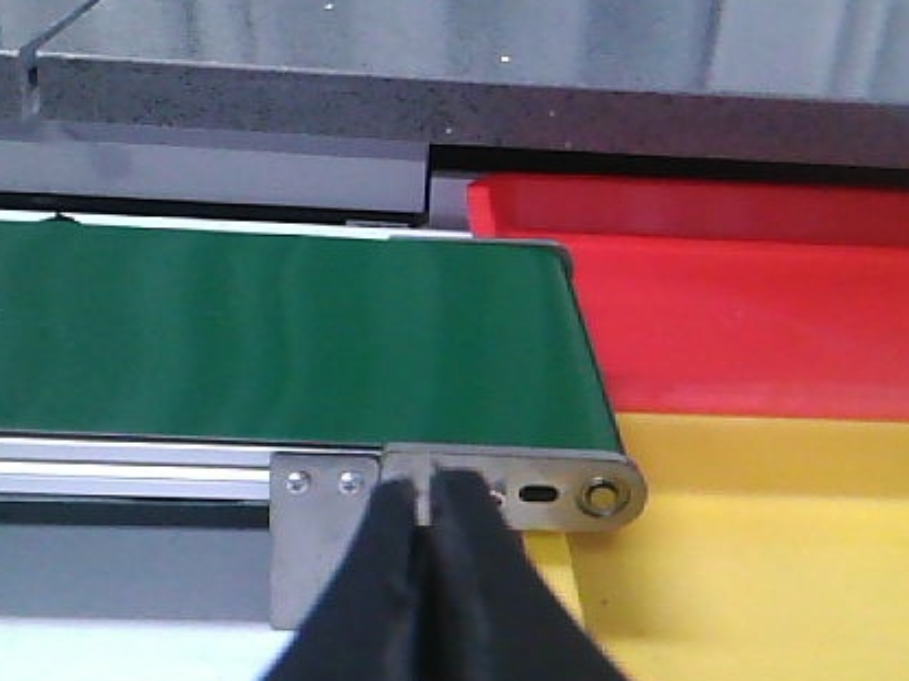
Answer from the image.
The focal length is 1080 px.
<question>What's the left-right and up-down distance between where the gripper is pointing and the yellow tray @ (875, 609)? A rough figure will do.</question>
<answer>150 millimetres right; 167 millimetres down.</answer>
<question>What is the remaining forward travel for the fingers to reach the yellow tray? A rough figure will do.</question>
<answer>Approximately 206 millimetres.</answer>
